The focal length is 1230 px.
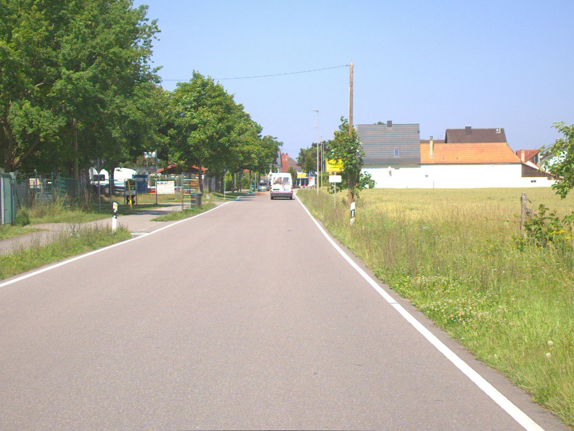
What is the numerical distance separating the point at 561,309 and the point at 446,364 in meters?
2.31

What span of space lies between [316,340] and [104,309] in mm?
3747

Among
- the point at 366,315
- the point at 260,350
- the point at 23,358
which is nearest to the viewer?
the point at 23,358

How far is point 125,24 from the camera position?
5824cm

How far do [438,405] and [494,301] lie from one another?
20.0ft

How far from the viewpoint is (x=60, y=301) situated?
16.1m

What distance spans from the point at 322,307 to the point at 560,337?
16.9 ft

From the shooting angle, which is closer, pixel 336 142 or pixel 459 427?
pixel 459 427

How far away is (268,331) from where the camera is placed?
514 inches

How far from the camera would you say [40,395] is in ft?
29.3

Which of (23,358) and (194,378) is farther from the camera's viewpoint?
(23,358)

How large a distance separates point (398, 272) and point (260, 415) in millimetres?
12179

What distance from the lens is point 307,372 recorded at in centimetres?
1029

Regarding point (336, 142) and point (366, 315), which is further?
point (336, 142)

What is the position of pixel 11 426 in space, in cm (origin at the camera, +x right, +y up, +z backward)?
(-176, -133, -783)

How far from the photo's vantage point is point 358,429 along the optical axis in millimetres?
7924

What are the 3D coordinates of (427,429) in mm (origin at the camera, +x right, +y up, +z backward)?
(890, -1351, -7830)

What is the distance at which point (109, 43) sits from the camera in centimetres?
5854

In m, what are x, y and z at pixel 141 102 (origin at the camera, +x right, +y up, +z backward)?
(-7.00, 5.38, -59.00)

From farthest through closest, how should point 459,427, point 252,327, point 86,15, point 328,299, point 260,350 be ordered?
point 86,15 > point 328,299 > point 252,327 > point 260,350 > point 459,427

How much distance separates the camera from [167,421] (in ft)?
26.6

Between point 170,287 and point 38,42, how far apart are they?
40.8 metres

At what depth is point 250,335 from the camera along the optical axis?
1274 cm
